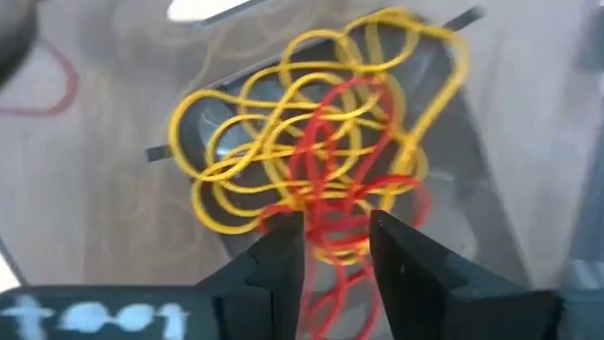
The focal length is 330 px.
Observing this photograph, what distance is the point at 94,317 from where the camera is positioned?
0.04 meters

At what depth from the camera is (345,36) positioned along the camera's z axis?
13.4cm

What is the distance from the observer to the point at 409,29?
135mm

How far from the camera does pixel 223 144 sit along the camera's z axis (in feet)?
0.45

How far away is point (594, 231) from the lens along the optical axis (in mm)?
151

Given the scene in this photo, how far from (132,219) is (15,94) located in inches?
2.59

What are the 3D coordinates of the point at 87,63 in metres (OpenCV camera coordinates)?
(-0.084, -0.042, 0.131)

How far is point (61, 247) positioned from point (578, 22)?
0.791 ft

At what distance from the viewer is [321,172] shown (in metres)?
0.14

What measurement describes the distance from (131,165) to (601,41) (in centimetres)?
20.9

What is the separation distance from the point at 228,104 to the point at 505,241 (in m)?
0.14

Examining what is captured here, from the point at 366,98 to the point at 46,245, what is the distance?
14.6 cm

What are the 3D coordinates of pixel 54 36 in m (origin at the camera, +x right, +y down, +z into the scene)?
(-0.096, -0.052, 0.129)

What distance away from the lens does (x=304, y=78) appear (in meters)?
0.13

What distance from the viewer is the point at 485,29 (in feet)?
0.45

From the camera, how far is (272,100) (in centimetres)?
13.5

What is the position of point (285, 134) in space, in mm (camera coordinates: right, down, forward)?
(-7, -14, 136)

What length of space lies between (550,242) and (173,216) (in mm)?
172
